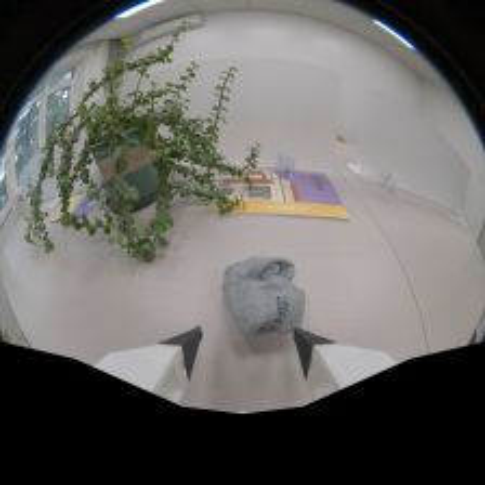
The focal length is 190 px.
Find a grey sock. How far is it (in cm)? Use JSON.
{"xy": [260, 293], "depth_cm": 16.7}
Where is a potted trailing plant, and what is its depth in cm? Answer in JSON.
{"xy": [130, 174], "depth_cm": 29.9}
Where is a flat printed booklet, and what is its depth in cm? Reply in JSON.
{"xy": [293, 195], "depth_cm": 37.2}
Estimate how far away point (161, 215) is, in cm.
26.9
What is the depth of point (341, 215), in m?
0.33
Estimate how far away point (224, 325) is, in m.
0.19
